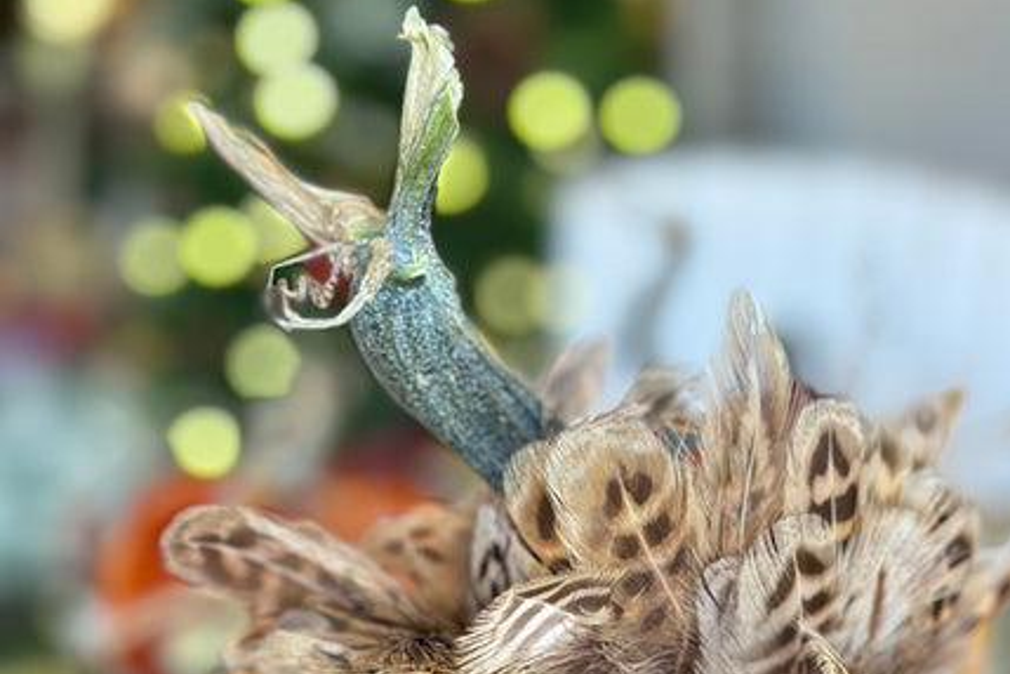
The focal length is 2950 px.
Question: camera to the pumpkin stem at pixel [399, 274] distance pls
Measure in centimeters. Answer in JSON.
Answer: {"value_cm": 41.9}

